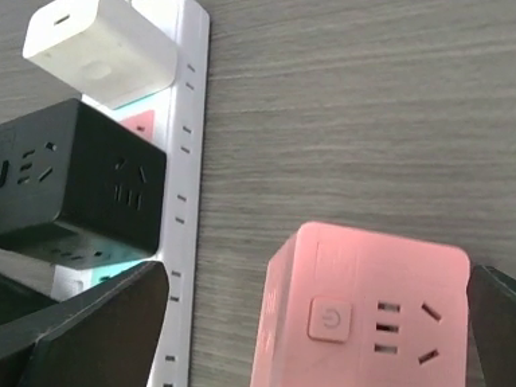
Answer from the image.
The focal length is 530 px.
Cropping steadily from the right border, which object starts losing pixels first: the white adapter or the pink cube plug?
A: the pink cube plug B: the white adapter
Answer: A
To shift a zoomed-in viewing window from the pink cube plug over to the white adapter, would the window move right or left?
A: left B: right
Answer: A
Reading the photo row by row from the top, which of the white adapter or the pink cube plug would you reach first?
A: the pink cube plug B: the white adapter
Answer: B
